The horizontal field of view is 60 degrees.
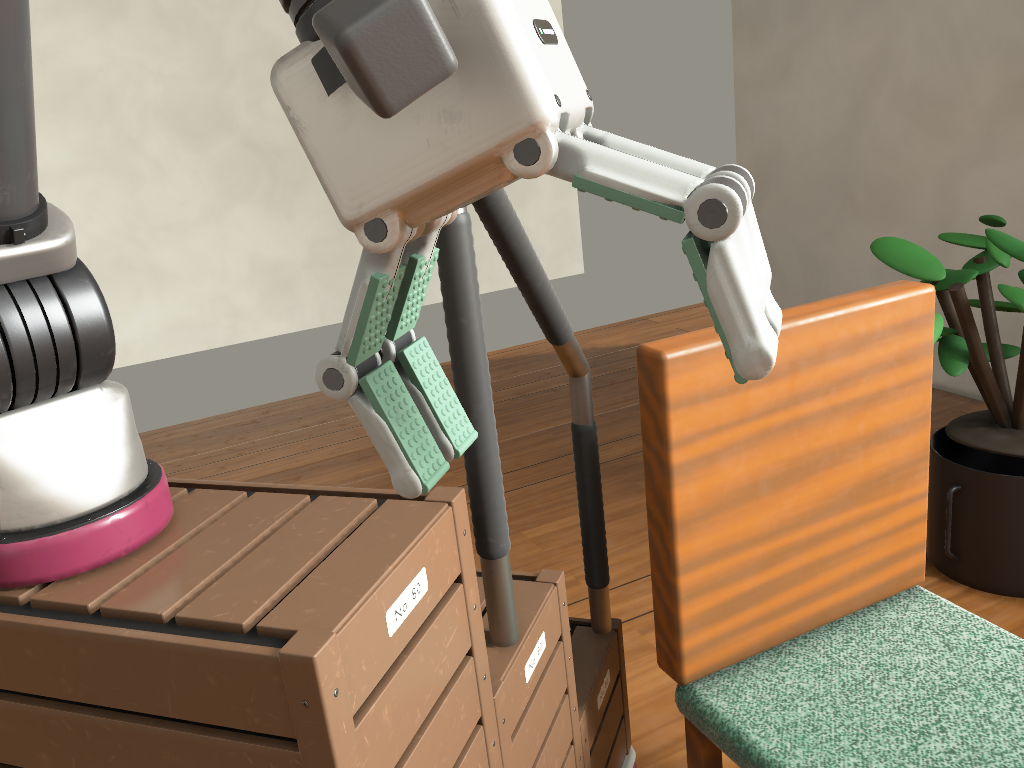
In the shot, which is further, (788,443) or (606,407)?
(606,407)

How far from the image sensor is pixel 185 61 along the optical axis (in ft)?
15.834

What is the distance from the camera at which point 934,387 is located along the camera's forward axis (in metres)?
3.310

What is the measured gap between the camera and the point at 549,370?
4066 mm

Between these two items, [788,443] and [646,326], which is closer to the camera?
[788,443]

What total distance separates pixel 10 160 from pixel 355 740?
1.590 feet

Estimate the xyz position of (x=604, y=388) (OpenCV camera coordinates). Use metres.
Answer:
(0.392, 0.019, 3.730)

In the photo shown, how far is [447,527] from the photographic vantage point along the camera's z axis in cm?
76.9

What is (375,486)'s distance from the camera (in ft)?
9.845

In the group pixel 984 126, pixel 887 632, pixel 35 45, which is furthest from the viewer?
pixel 35 45

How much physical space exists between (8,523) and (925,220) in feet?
10.488

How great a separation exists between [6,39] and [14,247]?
0.153 meters

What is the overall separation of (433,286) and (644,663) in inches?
161.85

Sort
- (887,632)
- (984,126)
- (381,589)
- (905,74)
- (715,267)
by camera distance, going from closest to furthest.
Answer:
(715,267), (381,589), (887,632), (984,126), (905,74)

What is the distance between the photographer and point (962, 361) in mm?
1939

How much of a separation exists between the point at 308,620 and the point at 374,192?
0.425m

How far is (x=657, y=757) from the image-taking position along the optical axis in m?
1.642

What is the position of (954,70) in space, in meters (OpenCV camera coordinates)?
(1.480, -1.048, 2.943)

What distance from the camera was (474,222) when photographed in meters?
5.770

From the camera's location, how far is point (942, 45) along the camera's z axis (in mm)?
2962

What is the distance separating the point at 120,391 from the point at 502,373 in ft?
10.960

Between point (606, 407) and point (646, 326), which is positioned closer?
point (606, 407)

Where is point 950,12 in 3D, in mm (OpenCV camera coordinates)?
(1450, -1228, 2908)
